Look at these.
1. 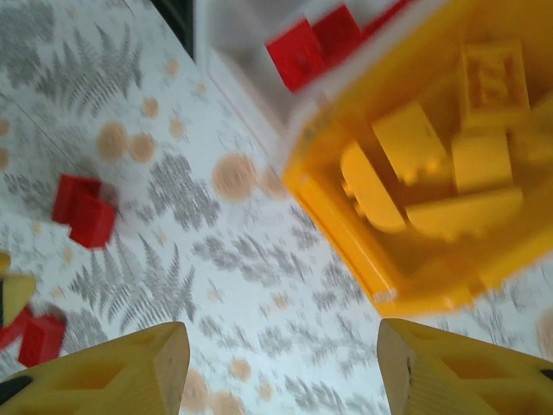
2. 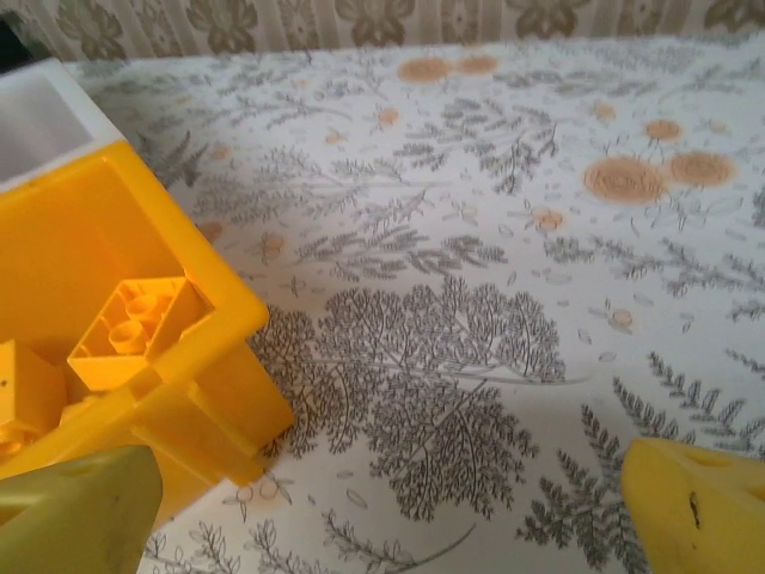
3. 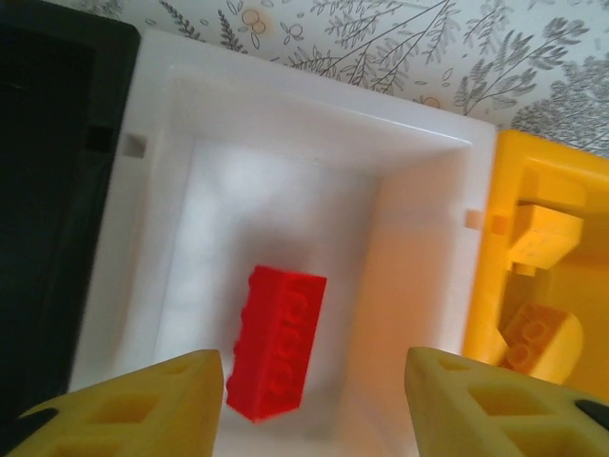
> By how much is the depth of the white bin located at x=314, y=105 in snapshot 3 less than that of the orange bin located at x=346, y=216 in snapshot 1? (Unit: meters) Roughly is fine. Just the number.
0.10
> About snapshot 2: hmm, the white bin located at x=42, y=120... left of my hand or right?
left
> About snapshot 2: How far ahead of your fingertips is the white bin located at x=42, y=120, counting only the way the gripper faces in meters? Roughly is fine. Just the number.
0.20
